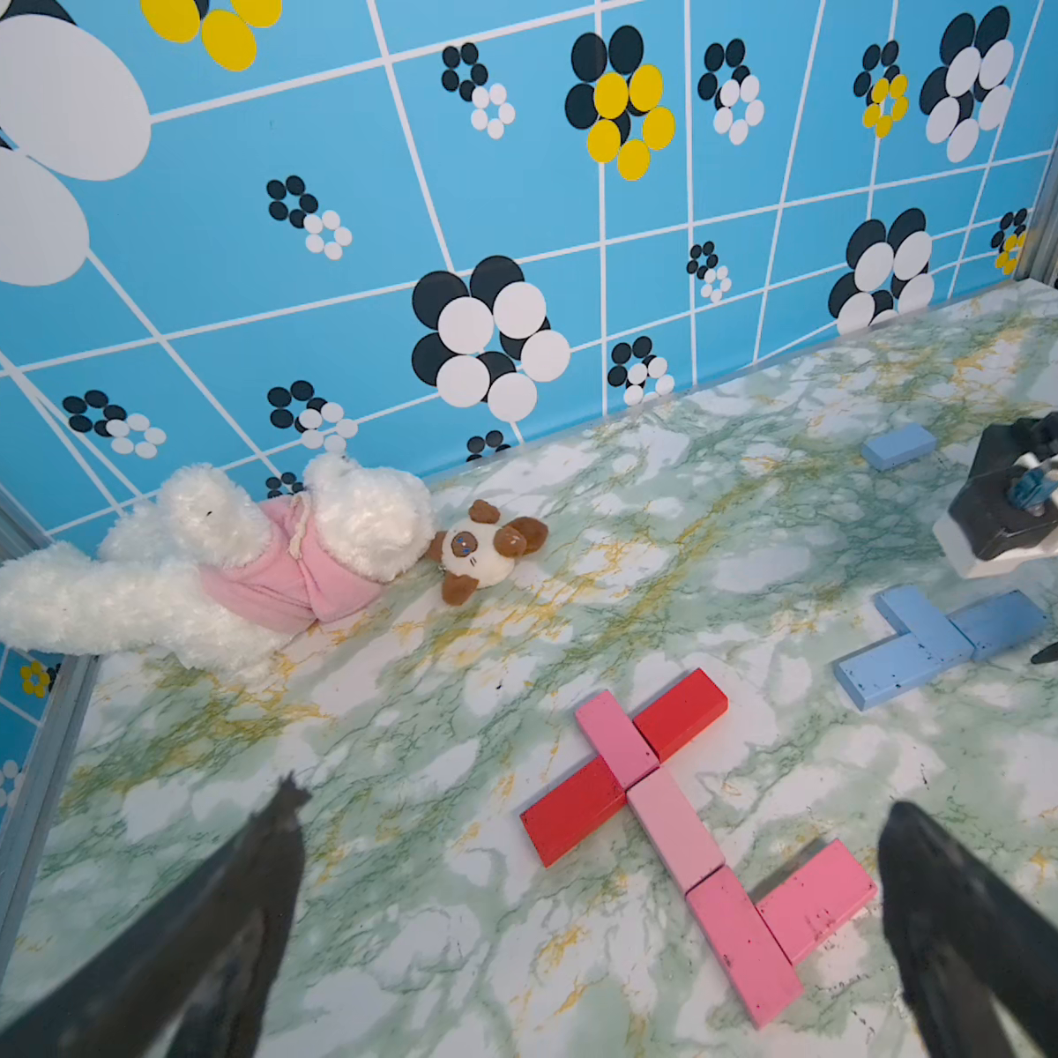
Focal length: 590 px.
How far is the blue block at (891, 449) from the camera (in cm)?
56.5
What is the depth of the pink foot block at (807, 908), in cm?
31.6
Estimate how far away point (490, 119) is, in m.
0.507
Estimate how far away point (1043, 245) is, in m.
0.801
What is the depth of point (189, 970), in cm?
7.2
